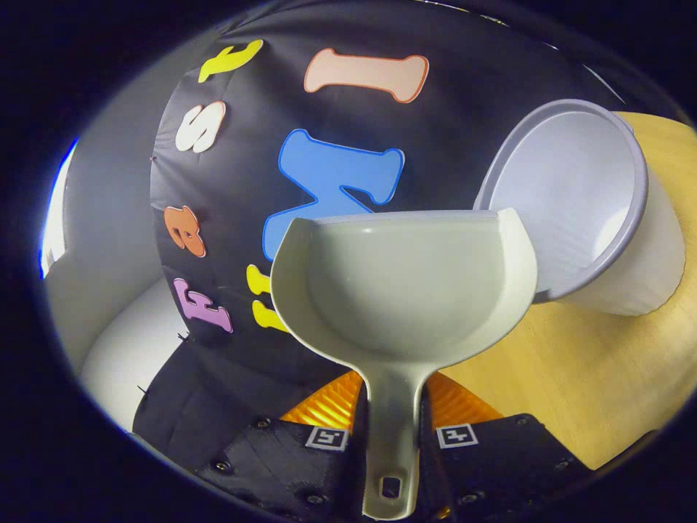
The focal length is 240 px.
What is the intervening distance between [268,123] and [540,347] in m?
0.869

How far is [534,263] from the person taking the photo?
111mm

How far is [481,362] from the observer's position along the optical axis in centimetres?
48.4

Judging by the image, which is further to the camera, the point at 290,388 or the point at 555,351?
the point at 290,388

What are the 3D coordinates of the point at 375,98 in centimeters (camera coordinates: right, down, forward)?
(3.9, -45.7, 43.7)

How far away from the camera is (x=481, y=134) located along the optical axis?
1.492ft

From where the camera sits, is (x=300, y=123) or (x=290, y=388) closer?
(x=300, y=123)

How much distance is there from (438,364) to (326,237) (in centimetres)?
14.3

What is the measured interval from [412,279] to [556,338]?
375 mm

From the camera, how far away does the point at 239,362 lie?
88.2 centimetres

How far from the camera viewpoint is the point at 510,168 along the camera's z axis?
0.824 ft

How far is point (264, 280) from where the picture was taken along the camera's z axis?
721 mm

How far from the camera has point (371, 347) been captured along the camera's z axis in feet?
0.491

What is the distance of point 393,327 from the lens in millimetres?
152

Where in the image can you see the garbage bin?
(601, 218)

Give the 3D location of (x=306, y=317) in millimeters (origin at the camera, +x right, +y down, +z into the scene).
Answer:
(-32, 45, 161)

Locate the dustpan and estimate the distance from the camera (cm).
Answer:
(401, 291), 16.2 cm

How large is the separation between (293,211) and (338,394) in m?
0.576
